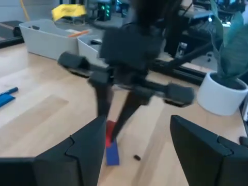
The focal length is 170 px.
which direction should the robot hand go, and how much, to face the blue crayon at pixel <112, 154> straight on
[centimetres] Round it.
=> 3 left and 12 down
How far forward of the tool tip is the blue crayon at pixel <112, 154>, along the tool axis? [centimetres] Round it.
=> 12
